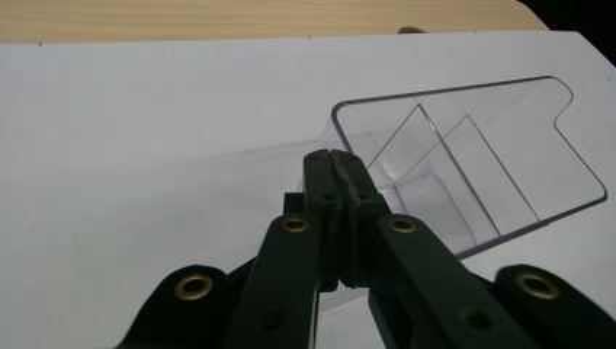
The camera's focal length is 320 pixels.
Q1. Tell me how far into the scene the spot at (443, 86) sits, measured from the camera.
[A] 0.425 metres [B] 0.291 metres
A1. B

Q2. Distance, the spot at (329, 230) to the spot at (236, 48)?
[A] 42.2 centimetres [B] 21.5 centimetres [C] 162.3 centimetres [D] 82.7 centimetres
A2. B

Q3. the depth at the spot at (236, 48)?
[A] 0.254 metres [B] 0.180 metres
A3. A

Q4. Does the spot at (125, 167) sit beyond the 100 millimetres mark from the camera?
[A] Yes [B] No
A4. A

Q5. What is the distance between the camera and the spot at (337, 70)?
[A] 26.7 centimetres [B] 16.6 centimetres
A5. A

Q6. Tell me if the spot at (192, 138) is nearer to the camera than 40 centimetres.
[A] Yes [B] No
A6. A

